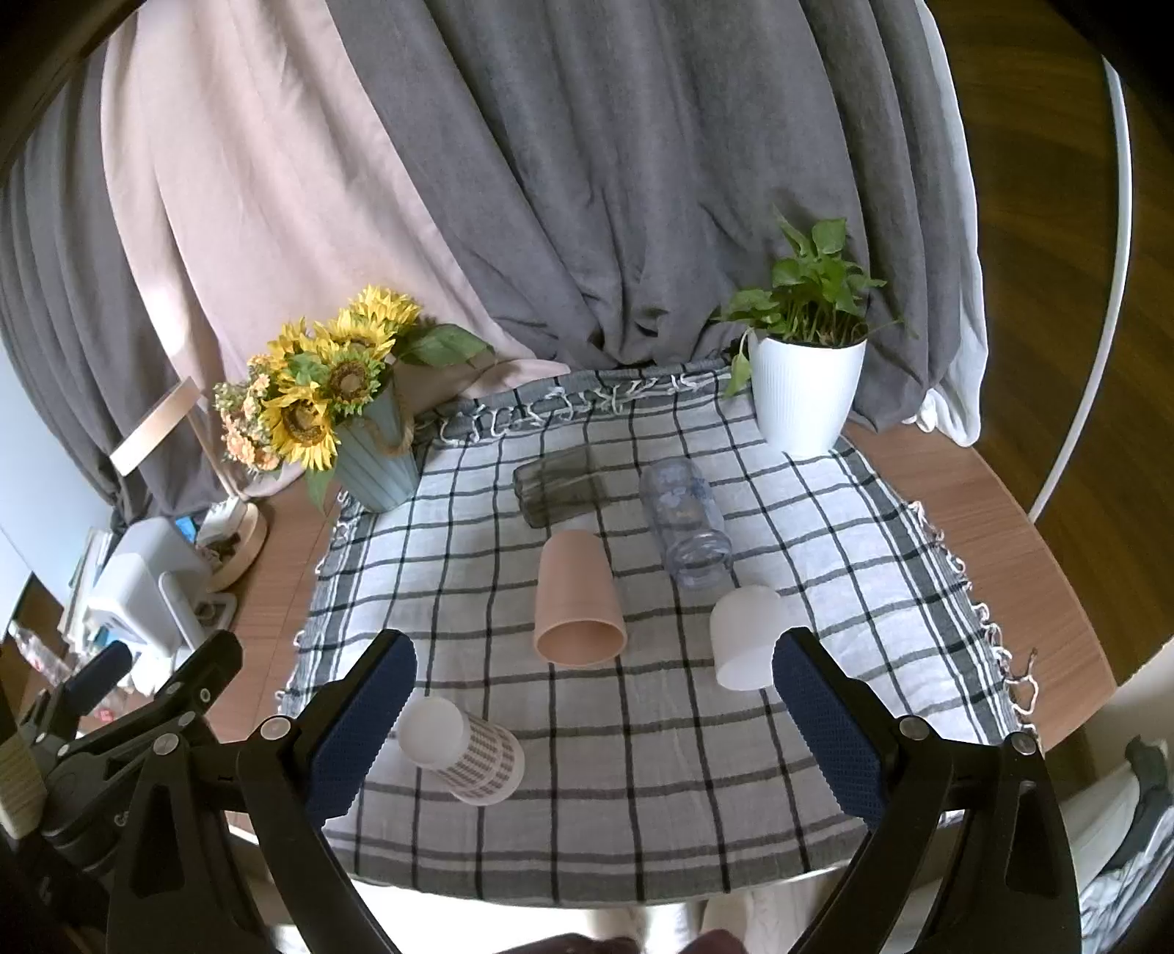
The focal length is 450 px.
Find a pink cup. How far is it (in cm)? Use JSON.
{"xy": [578, 599], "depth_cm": 34.8}
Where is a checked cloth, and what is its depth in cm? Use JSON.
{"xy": [639, 734], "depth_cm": 32.1}
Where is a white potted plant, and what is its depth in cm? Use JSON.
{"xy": [808, 390], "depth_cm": 43.4}
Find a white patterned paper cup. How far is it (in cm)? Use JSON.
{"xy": [463, 749], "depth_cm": 25.2}
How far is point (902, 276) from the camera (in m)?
0.374
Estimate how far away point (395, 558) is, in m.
0.506
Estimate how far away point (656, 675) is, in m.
0.356
